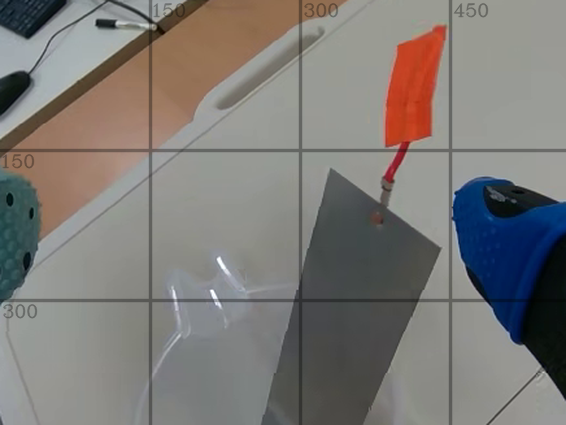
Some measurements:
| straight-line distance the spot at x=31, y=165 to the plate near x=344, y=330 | 28 inches. |
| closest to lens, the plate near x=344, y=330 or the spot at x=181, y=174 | The plate near x=344, y=330. |
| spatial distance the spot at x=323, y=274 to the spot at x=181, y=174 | 8 inches. |
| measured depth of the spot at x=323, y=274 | 7 inches. |
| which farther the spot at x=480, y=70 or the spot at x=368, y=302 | The spot at x=480, y=70. |
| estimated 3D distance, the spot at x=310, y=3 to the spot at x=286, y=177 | 21 inches. |
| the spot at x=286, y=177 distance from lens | 13 inches. |
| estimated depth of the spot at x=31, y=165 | 30 inches. |
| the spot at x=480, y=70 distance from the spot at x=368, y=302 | 9 inches. |
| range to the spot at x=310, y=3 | 30 inches. |
